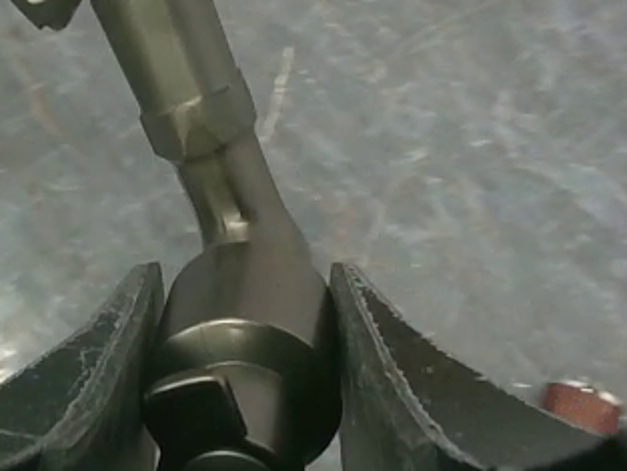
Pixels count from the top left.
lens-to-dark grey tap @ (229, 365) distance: 11.5 centimetres
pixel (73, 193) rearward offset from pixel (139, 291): 27.8 centimetres
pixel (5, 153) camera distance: 40.7 centimetres
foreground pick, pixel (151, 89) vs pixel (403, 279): Pixel (151, 89)
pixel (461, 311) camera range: 42.8 centimetres
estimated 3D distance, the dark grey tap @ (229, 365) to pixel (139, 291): 2.4 centimetres
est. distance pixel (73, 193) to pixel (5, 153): 4.3 centimetres
